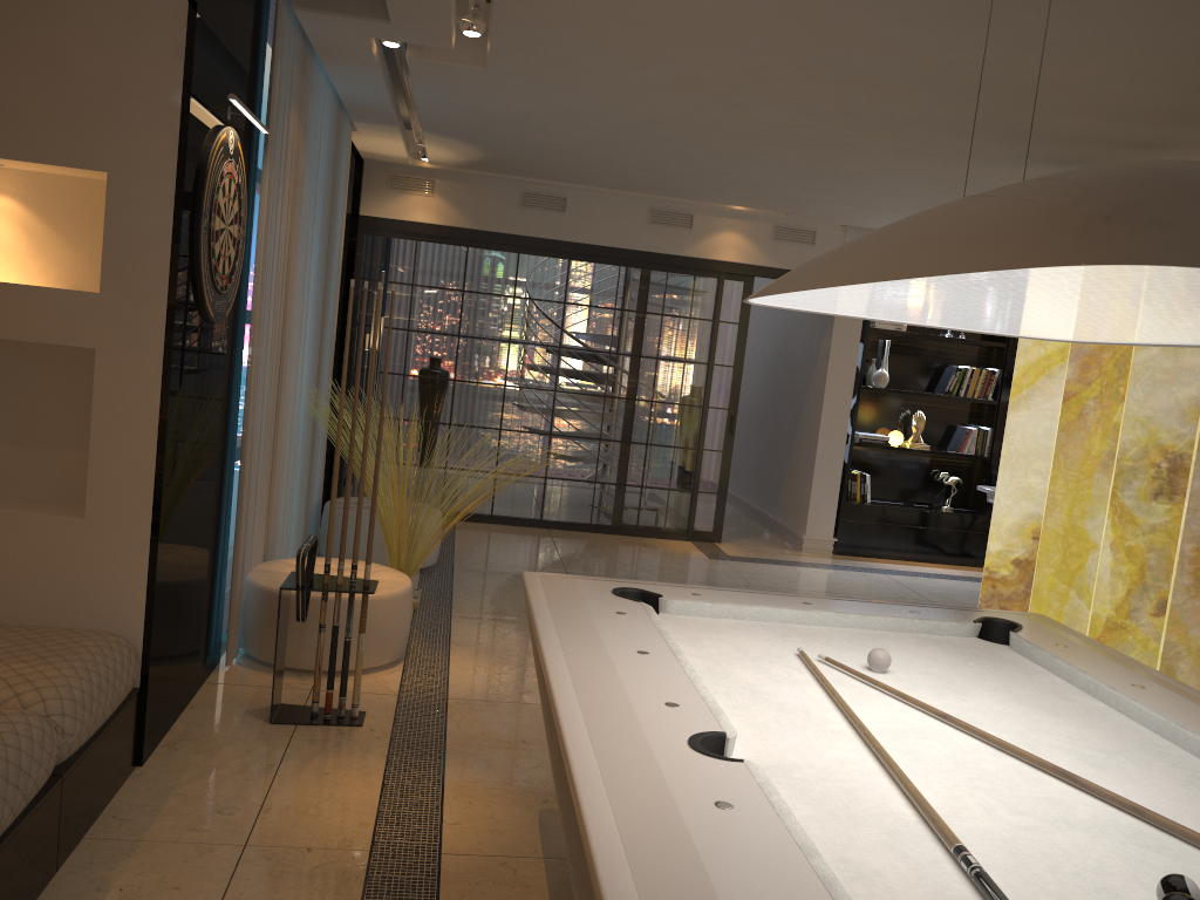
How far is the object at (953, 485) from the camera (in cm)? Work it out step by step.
Endpoints: (946, 472), (949, 511)
Actual span ≈ 33.2 cm
Span in the image = √((949 − 946)² + (511 − 472)²) = 39 px
Focal length ≈ 1040 px
Depth = focal length × actual span / span in the image = 1040 × 33.2 / 39 = 885.3 cm
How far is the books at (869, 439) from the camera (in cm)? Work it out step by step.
Endpoints: (854, 437), (888, 441)
Actual span ≈ 28.5 cm
Span in the image = √((888 − 854)² + (441 − 437)²) = 34 px
Depth = focal length × actual span / span in the image = 1040 × 28.5 / 34 = 871.8 cm
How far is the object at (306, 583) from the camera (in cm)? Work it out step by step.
Endpoints: (309, 537), (298, 621)
Actual span ≈ 30.7 cm
Span in the image = √((309 − 298)² + (621 − 537)²) = 85 px
Depth = focal length × actual span / span in the image = 1040 × 30.7 / 85 = 375.6 cm
